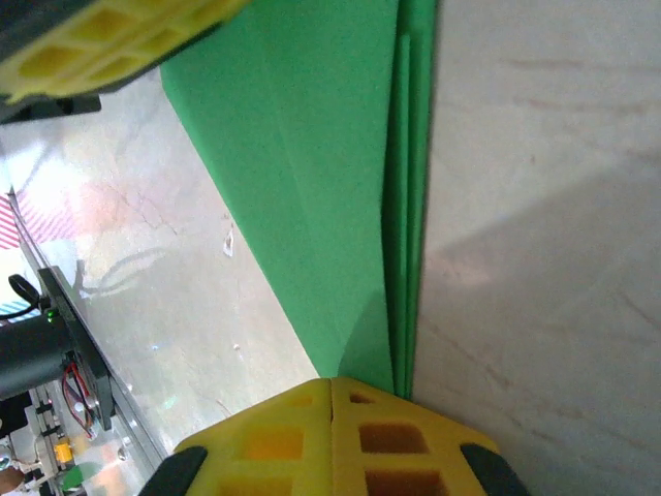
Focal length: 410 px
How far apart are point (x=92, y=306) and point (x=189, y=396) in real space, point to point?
163 mm
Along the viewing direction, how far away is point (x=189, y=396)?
180 mm
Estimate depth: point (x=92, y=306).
297 mm
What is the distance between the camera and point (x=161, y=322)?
184 mm
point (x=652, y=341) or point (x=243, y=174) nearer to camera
Point (x=652, y=341)
